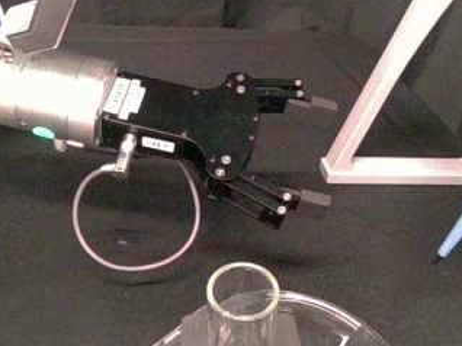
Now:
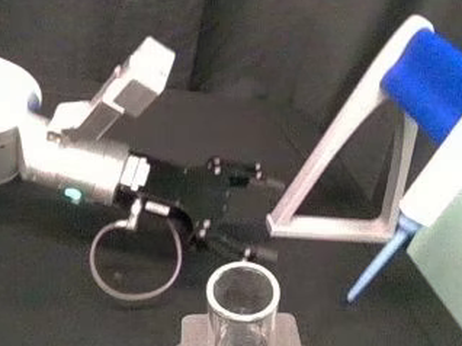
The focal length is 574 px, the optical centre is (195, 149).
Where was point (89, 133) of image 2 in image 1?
[44, 38]
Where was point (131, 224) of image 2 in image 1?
[121, 167]
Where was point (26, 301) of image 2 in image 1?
[0, 280]
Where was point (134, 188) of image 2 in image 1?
[123, 116]
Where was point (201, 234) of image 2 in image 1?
[218, 174]
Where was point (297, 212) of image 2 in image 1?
[358, 153]
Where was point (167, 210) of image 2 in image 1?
[172, 146]
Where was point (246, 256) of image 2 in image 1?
[285, 201]
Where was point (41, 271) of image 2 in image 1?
[24, 240]
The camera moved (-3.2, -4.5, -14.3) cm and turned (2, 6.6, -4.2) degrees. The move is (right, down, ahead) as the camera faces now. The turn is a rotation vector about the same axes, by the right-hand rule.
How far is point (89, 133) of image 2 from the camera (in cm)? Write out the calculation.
Match in image 1: (44, 38)
Lens distortion: small
With the camera's turn undone = (44, 38) rotated by (-2, -6.6, 4.2) degrees = (-20, 41)
Shift in x = -20 − 89 = -109 px
Pixels from centre = -20 − 195 = -215 px
Depth = (focal length × move right − pixels from centre × move ahead) / shift = (574 × (-3.2) − (-215) × (-14.3)) / (-109) = (-1836.8 − 3074.5) / (-109) = -4911.3 / (-109) = 45.1 cm
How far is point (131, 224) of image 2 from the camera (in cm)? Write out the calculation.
Match in image 1: (121, 167)
Lens distortion: small
With the camera's turn undone = (121, 167) rotated by (-2, -6.6, 4.2) degrees = (50, 180)
Shift in x = 50 − 131 = -81 px
Pixels from centre = 50 − 195 = -145 px
Depth = (focal length × move right − pixels from centre × move ahead) / shift = (574 × (-3.2) − (-145) × (-14.3)) / (-81) = (-1836.8 − 2073.5) / (-81) = -3910.3 / (-81) = 48.3 cm
